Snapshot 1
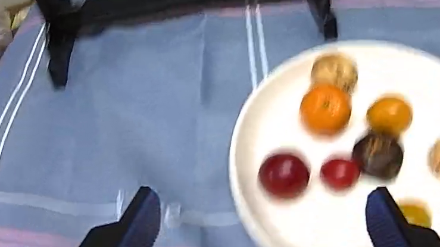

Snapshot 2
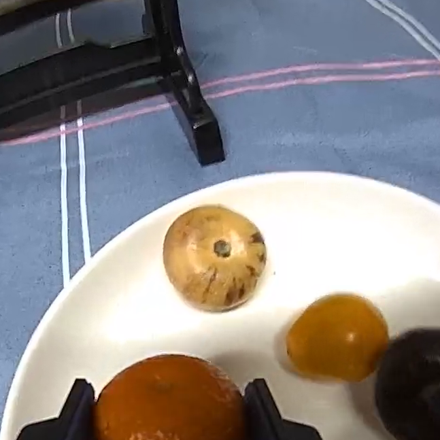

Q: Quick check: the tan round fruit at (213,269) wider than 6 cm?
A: No.
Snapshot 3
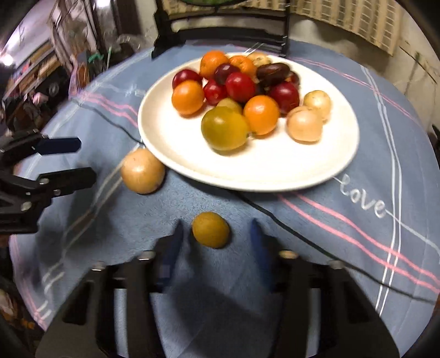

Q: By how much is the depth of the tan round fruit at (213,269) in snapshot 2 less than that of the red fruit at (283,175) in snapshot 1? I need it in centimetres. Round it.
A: 9 cm.
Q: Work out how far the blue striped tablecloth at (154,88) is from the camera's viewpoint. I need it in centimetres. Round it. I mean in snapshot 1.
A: Roughly 38 cm.
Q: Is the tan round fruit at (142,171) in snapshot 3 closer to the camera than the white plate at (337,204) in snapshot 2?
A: Yes.
